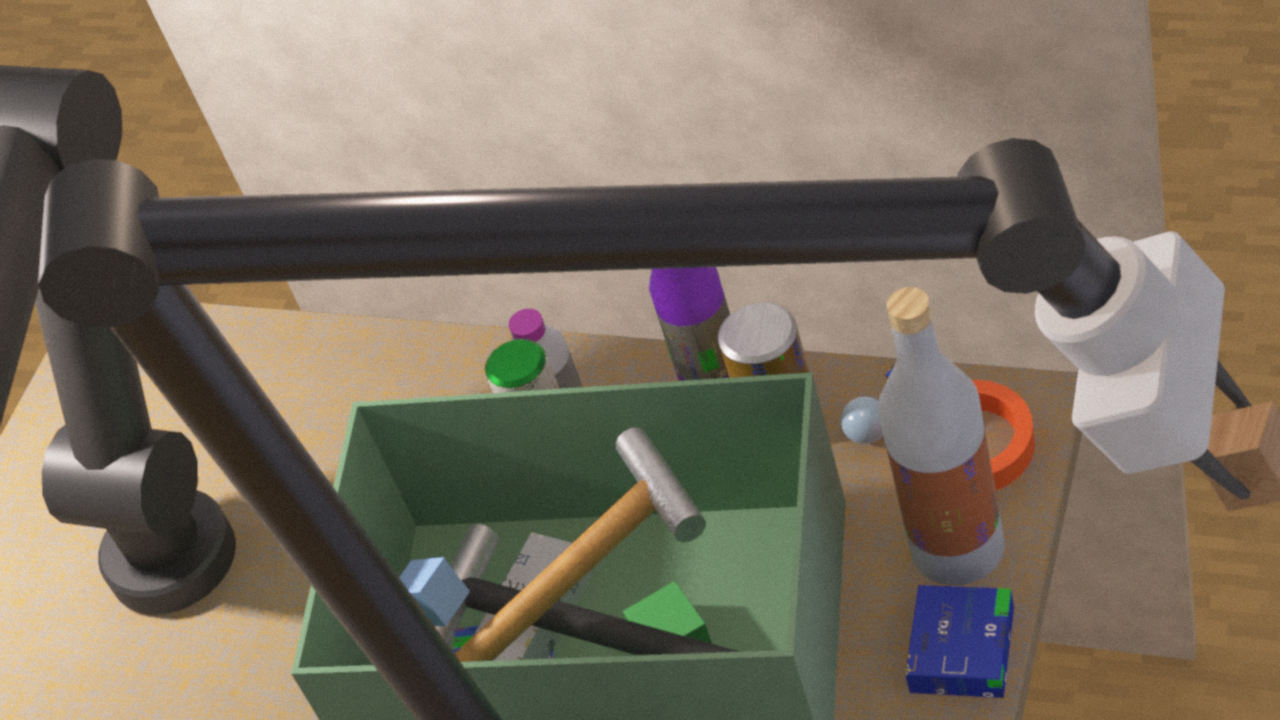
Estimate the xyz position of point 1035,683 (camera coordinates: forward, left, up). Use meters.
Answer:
(2.850, -0.483, -0.395)

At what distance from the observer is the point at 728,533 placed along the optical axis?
76.59 inches

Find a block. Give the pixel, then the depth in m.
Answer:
(435, 588), 1.822 m

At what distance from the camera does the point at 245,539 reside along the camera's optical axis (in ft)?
6.765

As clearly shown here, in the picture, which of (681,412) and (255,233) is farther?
(681,412)

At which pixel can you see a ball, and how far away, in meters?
(862, 420), 1.949 meters

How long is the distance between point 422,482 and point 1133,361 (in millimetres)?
812

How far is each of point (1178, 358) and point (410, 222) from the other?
447 mm

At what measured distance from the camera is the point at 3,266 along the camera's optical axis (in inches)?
67.15

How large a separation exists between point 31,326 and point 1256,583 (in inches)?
75.33

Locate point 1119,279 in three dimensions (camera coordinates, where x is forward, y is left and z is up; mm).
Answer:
(1306, -268, 45)

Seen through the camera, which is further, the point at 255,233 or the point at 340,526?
the point at 340,526

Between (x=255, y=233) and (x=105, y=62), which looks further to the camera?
(x=105, y=62)

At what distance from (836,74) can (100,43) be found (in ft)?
7.248

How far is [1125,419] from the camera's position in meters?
1.309

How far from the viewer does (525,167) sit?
2.450 metres

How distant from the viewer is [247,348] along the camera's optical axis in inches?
87.21

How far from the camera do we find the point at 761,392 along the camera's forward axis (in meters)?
1.835

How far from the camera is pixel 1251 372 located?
121.28 inches
